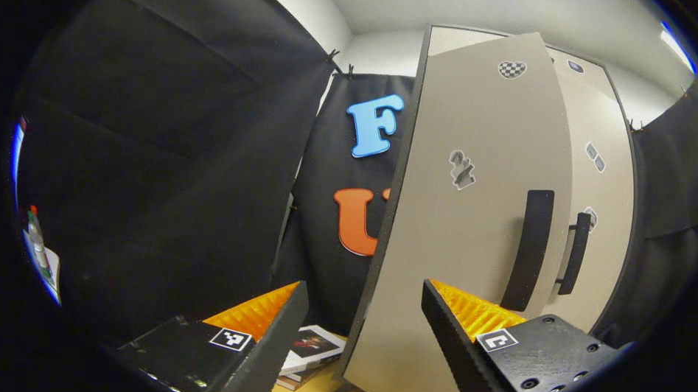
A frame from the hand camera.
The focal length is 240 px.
- Determine whether point 221,100 or point 295,278 is closer to the camera.
Options: point 295,278 | point 221,100
- point 221,100
- Depth ordering question: point 258,333 in front of point 243,195 relative to the camera?
Options: No | Yes
- Yes
- In terms of depth, which comes first from the camera: point 505,324 or point 340,238?
Options: point 340,238 | point 505,324
- point 505,324
- What is the distance between point 243,195 and point 340,238, measured point to point?
Options: 30in | 9in | 16in
- 16in
- From the camera, how far is point 222,138?
Options: 11in | 7in | 17in | 27in
- 27in
- Point 221,100 from point 222,138, distance?
Options: 6in | 3in
- 6in
